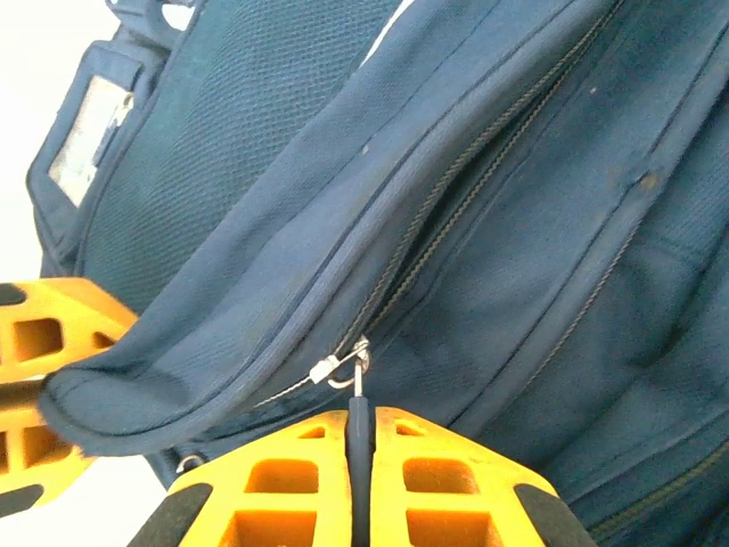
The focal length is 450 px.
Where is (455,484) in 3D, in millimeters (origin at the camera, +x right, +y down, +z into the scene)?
(14, 35, 72)

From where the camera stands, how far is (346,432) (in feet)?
0.263

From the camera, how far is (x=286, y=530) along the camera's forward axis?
6.1cm

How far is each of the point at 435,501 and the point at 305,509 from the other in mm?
18

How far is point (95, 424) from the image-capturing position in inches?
4.25

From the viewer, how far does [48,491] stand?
0.378ft

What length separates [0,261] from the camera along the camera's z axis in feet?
1.510

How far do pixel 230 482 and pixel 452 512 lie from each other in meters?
0.032

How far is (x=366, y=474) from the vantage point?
2.80 inches

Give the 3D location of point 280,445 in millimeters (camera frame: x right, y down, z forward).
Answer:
(-15, 29, 75)

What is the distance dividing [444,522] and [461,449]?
0.051ft

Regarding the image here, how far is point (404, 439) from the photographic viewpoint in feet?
0.255

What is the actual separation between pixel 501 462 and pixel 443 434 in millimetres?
12

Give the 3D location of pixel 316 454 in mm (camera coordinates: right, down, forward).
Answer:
(-8, 30, 73)

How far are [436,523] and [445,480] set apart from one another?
14 mm

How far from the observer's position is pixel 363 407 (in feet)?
0.269

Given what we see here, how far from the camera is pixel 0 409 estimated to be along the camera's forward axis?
0.106 meters
